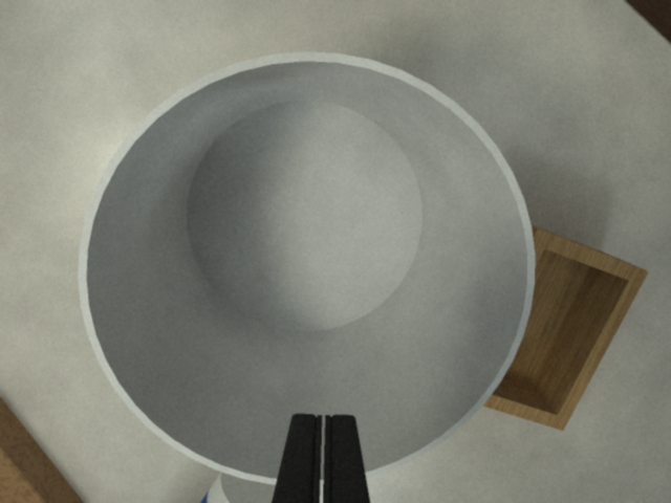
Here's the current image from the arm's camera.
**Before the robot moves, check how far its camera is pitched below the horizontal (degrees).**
75

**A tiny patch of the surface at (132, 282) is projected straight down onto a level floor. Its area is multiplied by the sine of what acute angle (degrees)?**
3

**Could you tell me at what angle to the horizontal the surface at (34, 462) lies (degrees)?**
90

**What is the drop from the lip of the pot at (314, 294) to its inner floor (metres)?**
0.119

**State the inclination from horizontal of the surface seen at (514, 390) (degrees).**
90

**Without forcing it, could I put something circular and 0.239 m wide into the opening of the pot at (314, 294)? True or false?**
false

